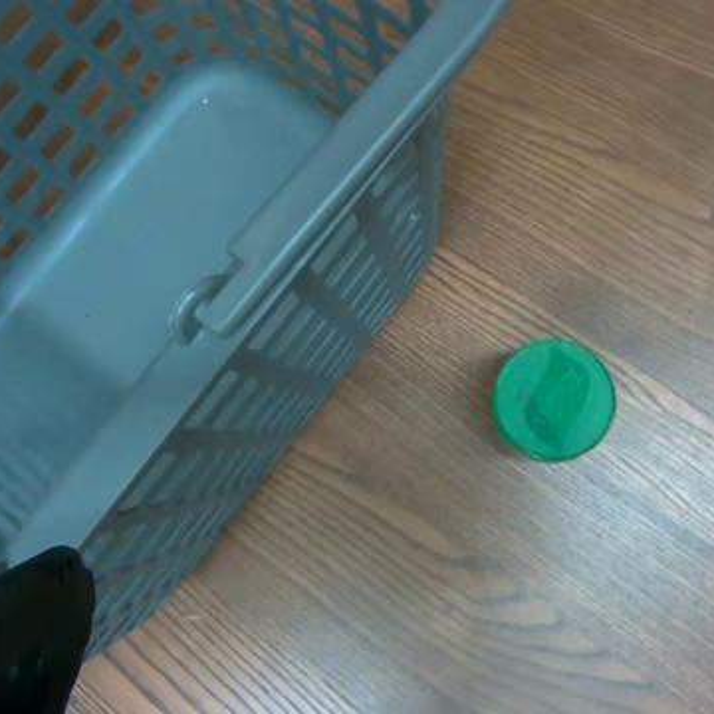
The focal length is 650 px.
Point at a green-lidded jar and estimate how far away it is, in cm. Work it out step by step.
Pixel: (556, 385)
Endpoints: (494, 401), (615, 401)
Size in pixels = 615 - 494 = 121 px
True size: about 6.5 cm
Depth = focal length * true size / size in pixels = 650 * 6.5 / 121 = 34.9 cm
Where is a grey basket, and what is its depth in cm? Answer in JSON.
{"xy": [119, 191], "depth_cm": 44.5}
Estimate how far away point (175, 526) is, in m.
0.300
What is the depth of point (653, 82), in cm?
46.2
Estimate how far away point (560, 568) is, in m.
0.411
